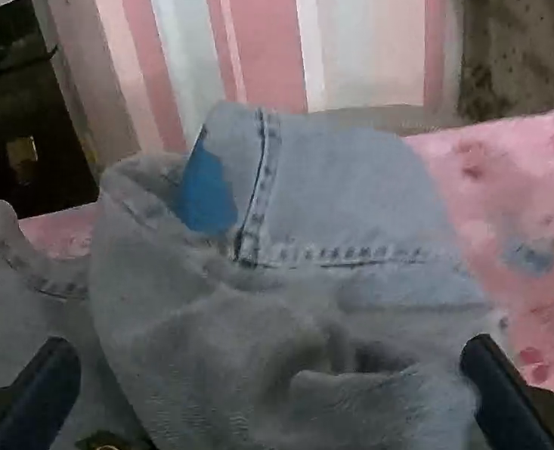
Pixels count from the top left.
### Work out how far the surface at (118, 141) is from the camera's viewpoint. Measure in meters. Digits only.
0.679

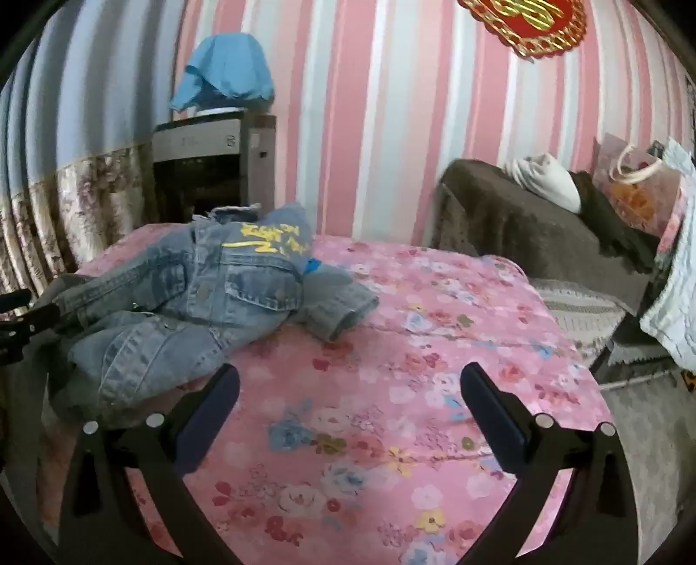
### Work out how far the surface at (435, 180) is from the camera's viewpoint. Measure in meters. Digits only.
0.922

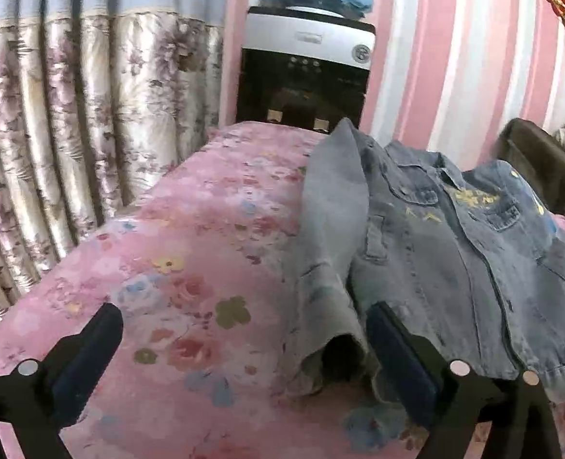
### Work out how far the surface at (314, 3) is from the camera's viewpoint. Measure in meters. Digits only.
0.695

